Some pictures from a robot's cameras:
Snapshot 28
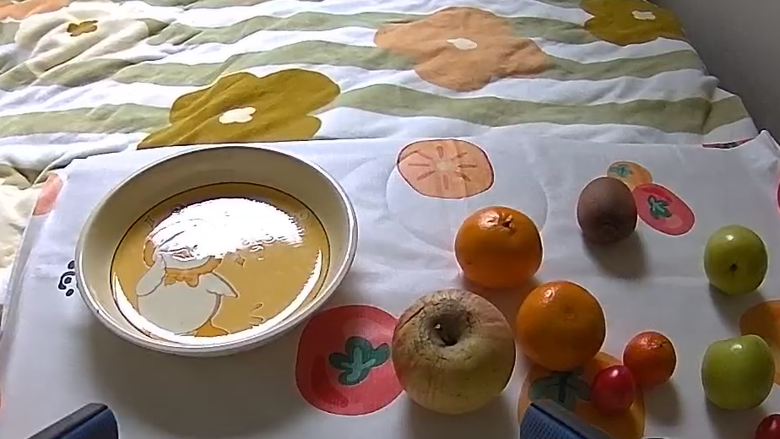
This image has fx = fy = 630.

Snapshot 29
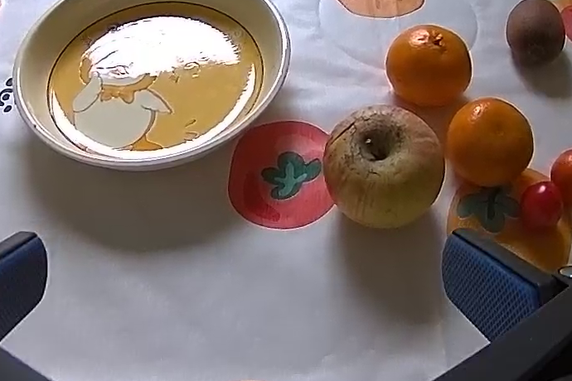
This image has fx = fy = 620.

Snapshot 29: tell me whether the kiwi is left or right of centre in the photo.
right
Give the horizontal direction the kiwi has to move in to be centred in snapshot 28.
left
